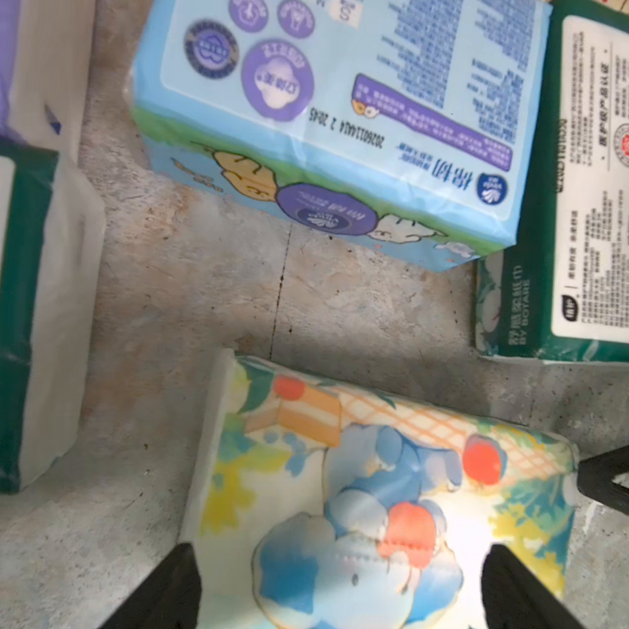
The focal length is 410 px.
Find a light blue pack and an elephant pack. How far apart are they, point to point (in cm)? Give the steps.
Light blue pack: at (333, 100), depth ≈ 13.1 cm
Elephant pack: at (371, 522), depth ≈ 13.3 cm
Gap across the image ≈ 12.9 cm
Depth gap = 13.3 - 13.1 = 0.2 cm
Straight-line distance = √(gap across the image² + depth gap²) = √(12.9² + 0.2²) = 12.9 cm
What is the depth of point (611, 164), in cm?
16.4
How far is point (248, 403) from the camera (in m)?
0.125
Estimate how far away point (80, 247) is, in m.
0.133
